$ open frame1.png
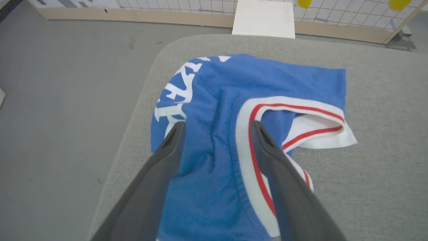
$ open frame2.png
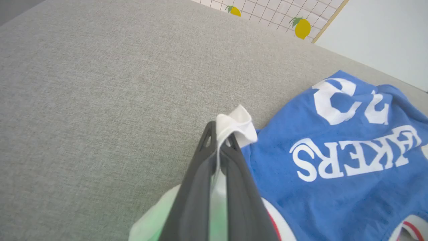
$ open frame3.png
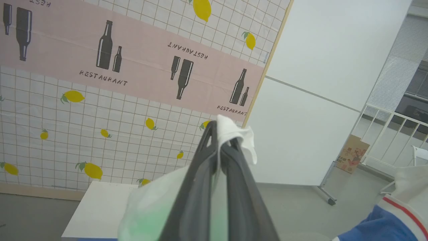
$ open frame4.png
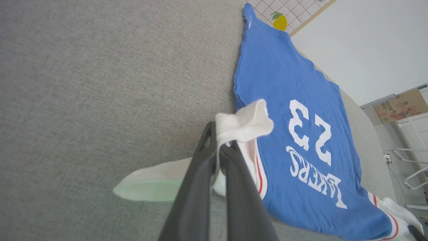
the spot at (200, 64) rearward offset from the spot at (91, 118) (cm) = 7.4
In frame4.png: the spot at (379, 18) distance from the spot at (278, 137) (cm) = 116.3
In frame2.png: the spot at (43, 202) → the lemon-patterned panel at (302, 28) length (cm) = 94.6
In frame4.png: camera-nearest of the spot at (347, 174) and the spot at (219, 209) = spot at (219, 209)
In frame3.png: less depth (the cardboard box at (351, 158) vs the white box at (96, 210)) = white box
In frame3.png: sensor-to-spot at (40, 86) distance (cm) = 58.6
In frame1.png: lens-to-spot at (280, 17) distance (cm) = 56.7
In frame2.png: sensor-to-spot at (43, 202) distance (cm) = 10.9
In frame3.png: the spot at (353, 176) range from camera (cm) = 222.1
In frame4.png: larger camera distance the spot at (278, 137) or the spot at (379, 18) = spot at (379, 18)
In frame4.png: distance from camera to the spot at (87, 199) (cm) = 11.5
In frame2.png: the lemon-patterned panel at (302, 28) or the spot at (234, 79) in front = spot at (234, 79)
